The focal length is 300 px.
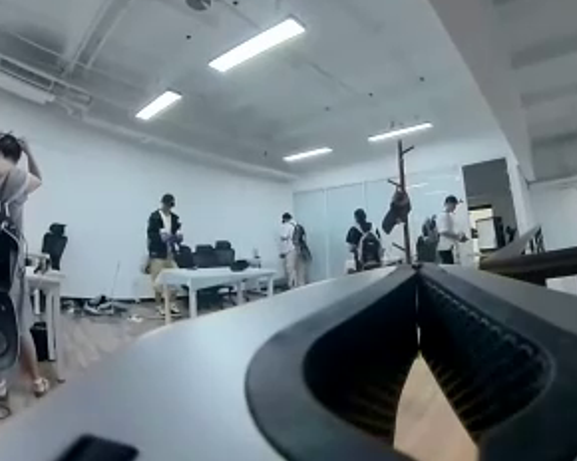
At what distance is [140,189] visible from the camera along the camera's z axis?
17.291ft

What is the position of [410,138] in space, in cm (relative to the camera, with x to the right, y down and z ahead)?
(219.1, -164.3, 508.2)

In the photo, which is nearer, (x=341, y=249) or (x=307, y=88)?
(x=307, y=88)

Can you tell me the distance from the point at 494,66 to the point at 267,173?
5341 mm

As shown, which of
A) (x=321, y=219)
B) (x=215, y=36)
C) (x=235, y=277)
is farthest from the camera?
(x=321, y=219)

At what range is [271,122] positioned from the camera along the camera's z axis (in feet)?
18.673

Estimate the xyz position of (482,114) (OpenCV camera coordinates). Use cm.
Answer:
(330.4, -189.8, 421.1)

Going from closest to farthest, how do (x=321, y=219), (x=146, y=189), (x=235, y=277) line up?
(x=235, y=277) → (x=146, y=189) → (x=321, y=219)

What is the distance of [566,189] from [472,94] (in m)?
3.504

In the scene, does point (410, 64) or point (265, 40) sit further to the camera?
point (410, 64)

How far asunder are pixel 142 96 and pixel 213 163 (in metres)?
1.756

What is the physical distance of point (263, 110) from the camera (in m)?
5.172

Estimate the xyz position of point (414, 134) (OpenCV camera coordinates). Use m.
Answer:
(2.258, -1.710, 5.029)

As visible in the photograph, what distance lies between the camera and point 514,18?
2.089m

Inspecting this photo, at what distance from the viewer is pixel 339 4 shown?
2.464 metres

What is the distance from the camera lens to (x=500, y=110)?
207.5 centimetres

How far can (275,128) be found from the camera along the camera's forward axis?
6021 millimetres

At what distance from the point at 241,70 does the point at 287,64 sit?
67.9 cm

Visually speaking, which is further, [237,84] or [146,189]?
[146,189]

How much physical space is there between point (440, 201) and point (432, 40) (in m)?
2.867

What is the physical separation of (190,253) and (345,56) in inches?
151.11

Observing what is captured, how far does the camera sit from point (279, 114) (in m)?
5.320

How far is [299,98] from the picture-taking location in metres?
4.671
